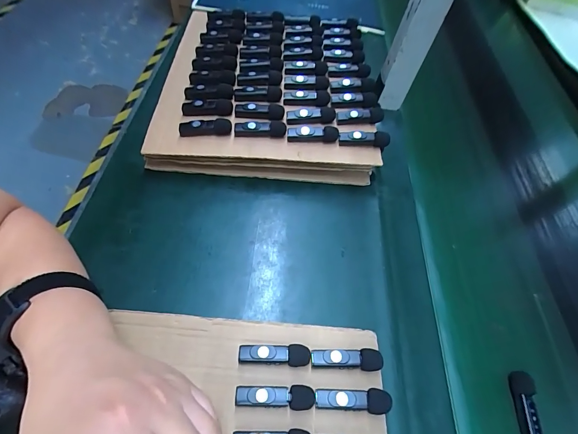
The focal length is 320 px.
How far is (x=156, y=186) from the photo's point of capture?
407 mm

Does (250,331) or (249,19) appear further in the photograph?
(249,19)

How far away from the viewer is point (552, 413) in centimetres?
31.4

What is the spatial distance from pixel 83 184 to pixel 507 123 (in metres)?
1.395

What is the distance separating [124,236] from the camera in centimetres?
36.0

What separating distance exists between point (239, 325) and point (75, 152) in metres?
1.343

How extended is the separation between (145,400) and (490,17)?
1148 millimetres

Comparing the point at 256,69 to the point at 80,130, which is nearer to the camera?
the point at 256,69

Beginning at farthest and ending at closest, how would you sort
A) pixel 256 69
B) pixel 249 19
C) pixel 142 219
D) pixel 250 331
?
pixel 249 19 → pixel 256 69 → pixel 142 219 → pixel 250 331

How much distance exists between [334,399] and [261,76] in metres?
0.405

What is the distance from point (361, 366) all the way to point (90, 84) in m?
1.807

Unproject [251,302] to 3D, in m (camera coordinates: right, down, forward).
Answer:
(-0.040, 0.090, 0.331)

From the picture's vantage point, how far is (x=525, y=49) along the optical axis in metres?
0.861

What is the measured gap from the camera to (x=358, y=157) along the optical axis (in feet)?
1.304

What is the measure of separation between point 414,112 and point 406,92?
4.0 cm

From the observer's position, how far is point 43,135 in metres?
1.358

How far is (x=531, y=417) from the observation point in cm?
29.0

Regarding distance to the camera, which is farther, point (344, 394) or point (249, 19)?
point (249, 19)

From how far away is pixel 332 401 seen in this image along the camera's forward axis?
0.271m

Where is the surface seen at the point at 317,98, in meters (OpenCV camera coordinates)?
(0.039, -0.163, 0.436)

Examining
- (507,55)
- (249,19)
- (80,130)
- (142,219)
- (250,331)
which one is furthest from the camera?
(80,130)

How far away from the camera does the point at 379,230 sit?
0.394 meters

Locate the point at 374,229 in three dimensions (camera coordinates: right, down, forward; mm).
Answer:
(106, 15, 393)
